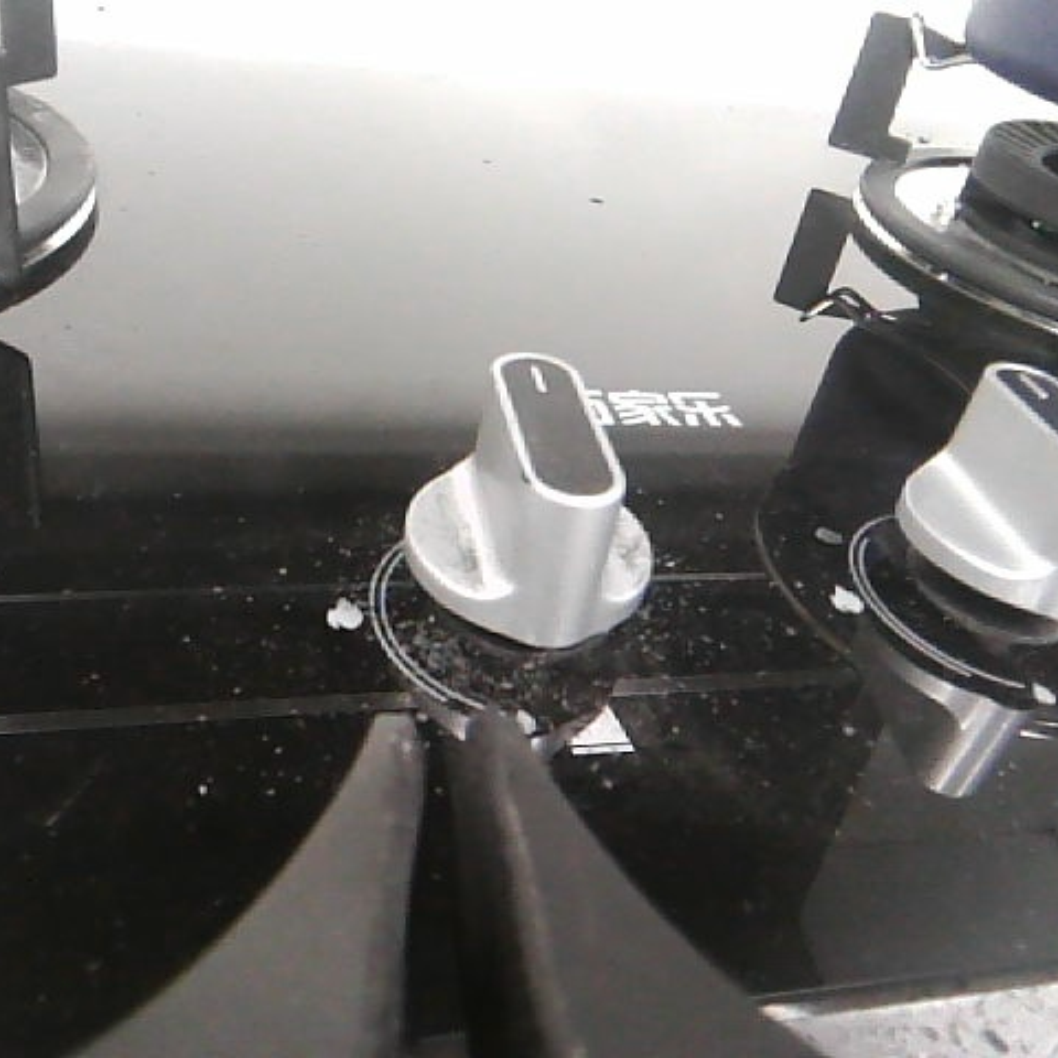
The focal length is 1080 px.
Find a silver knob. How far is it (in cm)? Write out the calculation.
Pixel: (523, 538)
Edge pixels: (480, 628), (598, 428)
Size in the image = sqrt((598 - 480)**2 + (628 - 428)**2) = 232 px
Physical size ~ 3.7 cm
Depth = focal length * physical size / size in the image = 1080 * 3.7 / 232 = 17.2 cm
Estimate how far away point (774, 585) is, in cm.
21.3
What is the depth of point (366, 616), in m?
0.19
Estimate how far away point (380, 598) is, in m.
0.20
